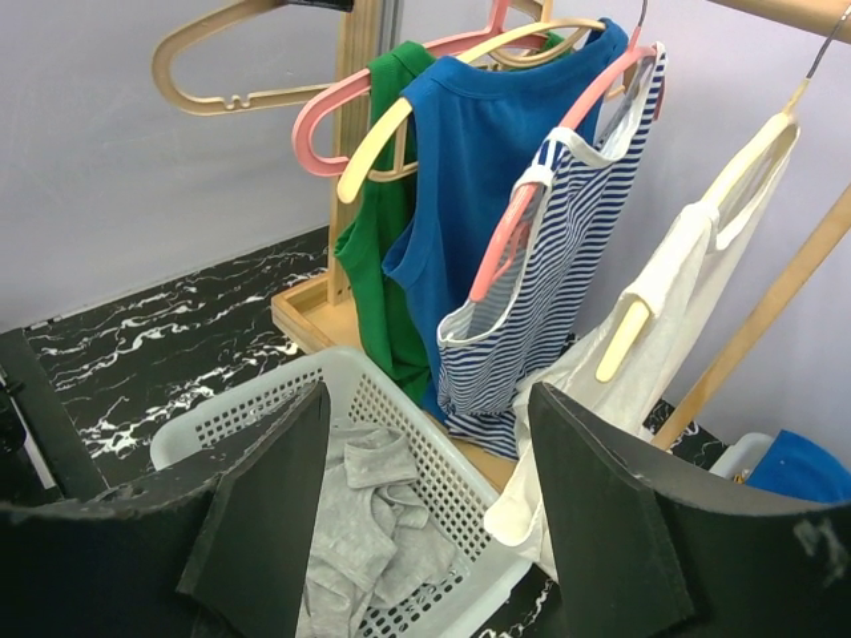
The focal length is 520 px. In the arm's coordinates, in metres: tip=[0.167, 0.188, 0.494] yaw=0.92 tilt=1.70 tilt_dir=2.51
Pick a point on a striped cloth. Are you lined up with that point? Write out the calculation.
Striped cloth: pixel (495, 342)
Spot straight below the gripper: below the picture
Offset right in the picture ≈ 0.087 m
Offset up in the picture ≈ 0.229 m
Picture right, in the arm's axes = (cos(yaw), sin(yaw)) = (cos(0.92), sin(0.92)) = (0.606, 0.796)
Picture up, in the arm's axes = (-sin(yaw), cos(yaw)) = (-0.796, 0.606)
Move = offset right × picture right + offset up × picture up = 0.087 × (0.606, 0.796) + 0.229 × (-0.796, 0.606) = (-0.130, 0.208) m
New position = tip + move = (0.167, 0.188) + (-0.130, 0.208) = (0.037, 0.396) m
Distance to move = √((-0.130)² + 0.208²) = 0.245 m
Lined up (within 0.02 m)? 0.245 ≥ 0.02, so no
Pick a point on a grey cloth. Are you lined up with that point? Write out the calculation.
Grey cloth: pixel (376, 548)
Spot straight below the gripper: below the picture
Offset right in the picture ≈ 0.005 m
Offset up in the picture ≈ 0.134 m
Picture right, in the arm's axes = (cos(yaw), sin(yaw)) = (cos(0.92), sin(0.92)) = (0.606, 0.796)
Picture up, in the arm's axes = (-sin(yaw), cos(yaw)) = (-0.796, 0.606)
Move = offset right × picture right + offset up × picture up = 0.005 × (0.606, 0.796) + 0.134 × (-0.796, 0.606) = (-0.104, 0.085) m
New position = tip + move = (0.167, 0.188) + (-0.104, 0.085) = (0.063, 0.273) m
Distance to move = √((-0.104)² + 0.085²) = 0.134 m
Lined up (within 0.02 m)? 0.134 ≥ 0.02, so no
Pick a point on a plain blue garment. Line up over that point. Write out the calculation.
Plain blue garment: pixel (483, 122)
Spot straight below the gripper: below the picture
Offset right in the picture ≈ 0.057 m
Offset up in the picture ≈ 0.366 m
Picture right, in the arm's axes = (cos(yaw), sin(yaw)) = (cos(0.92), sin(0.92)) = (0.606, 0.796)
Picture up, in the arm's axes = (-sin(yaw), cos(yaw)) = (-0.796, 0.606)
Move = offset right × picture right + offset up × picture up = 0.057 × (0.606, 0.796) + 0.366 × (-0.796, 0.606) = (-0.257, 0.267) m
New position = tip + move = (0.167, 0.188) + (-0.257, 0.267) = (-0.090, 0.455) m
Distance to move = √((-0.257)² + 0.267²) = 0.371 m
Lined up already (within 0.02 m)? 0.371 ≥ 0.02, so no
